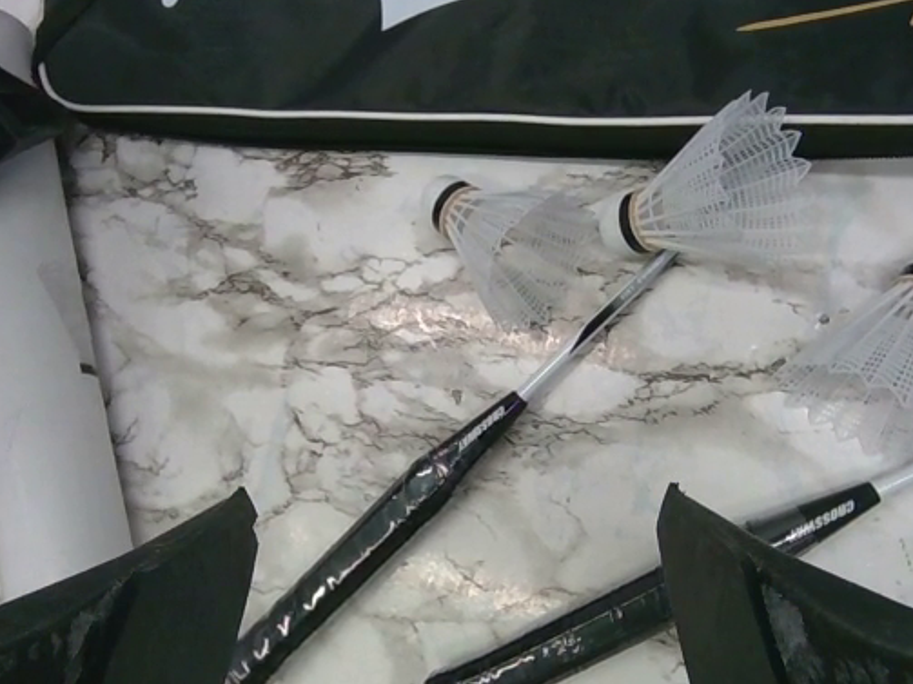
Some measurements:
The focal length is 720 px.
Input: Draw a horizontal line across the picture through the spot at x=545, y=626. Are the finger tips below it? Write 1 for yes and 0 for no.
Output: 0
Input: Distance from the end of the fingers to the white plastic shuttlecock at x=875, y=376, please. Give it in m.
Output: approx. 0.184 meters
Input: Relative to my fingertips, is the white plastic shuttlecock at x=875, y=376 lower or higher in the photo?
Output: higher
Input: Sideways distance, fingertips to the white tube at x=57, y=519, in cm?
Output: left by 20.9 centimeters
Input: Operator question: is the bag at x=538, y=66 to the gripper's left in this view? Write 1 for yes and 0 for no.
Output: 0
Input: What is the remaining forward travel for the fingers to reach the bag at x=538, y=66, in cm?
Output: approx. 23.9 centimeters
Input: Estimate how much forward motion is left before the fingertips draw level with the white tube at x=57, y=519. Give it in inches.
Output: approx. 4.4 inches
